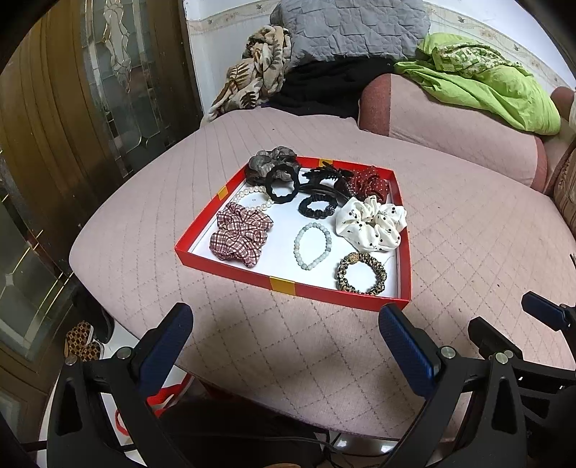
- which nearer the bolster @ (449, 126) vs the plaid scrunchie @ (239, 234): The plaid scrunchie.
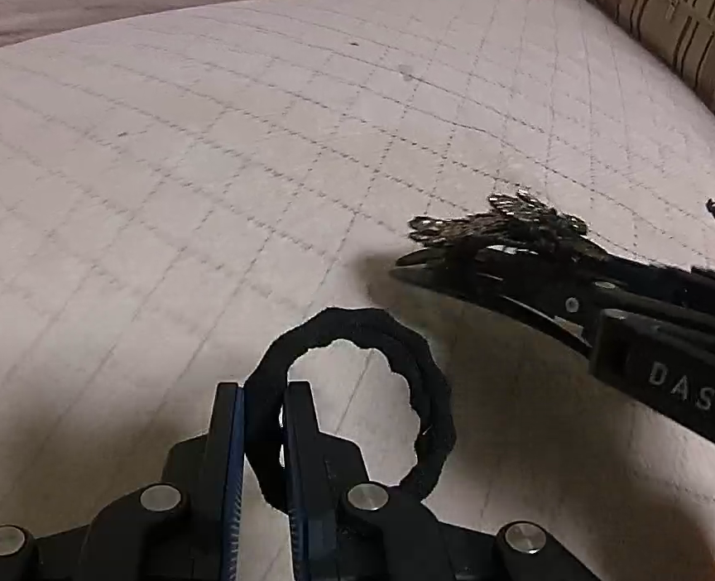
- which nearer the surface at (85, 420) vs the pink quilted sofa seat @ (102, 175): The surface at (85, 420).
